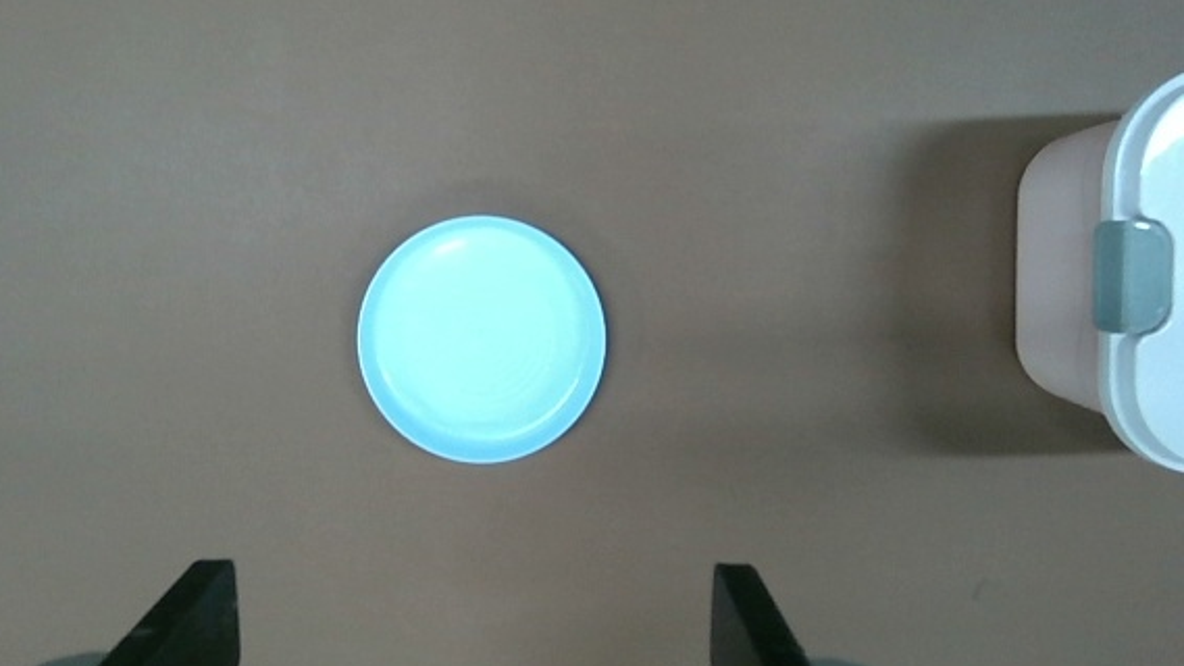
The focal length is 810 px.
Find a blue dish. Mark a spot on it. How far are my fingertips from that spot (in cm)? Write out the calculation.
Where the fingertips would meet: at (474, 609), depth ≈ 16.4 cm
Blue dish: at (481, 342), depth ≈ 61.6 cm
Ahead = object depth - fingertip depth = 61.6 - 16.4 = 45.2 cm
Right of the fingertips ≈ -2.3 cm
Down from the fingertips ≈ -3.3 cm
Total distance = √(ahead² + right² + down²) = √(45.2² + (-2.3)² + (-3.3)²) = 45.4 cm
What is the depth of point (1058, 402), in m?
0.61
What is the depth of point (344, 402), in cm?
62.5
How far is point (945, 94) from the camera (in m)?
0.60
